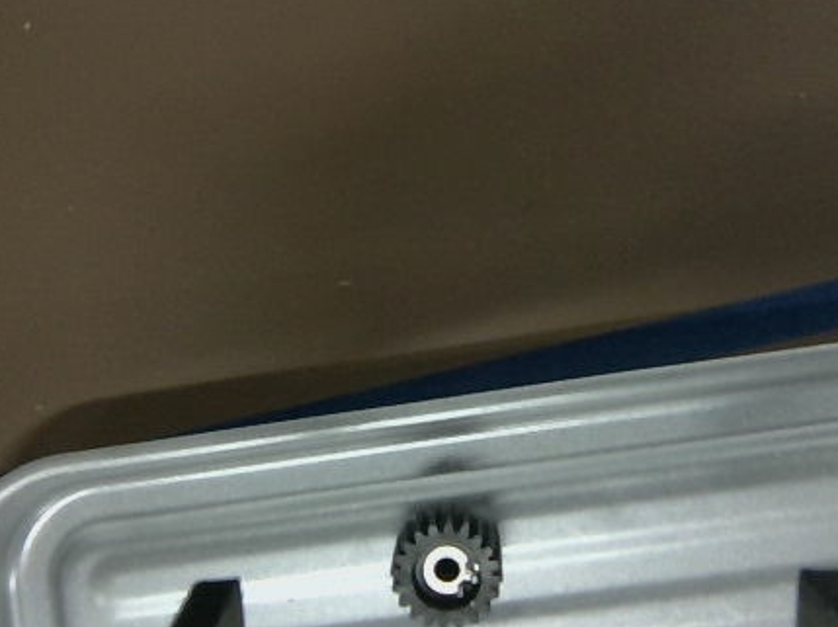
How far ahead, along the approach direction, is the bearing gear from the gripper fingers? 2.3 cm
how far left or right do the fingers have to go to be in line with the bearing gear left by 1.2 cm
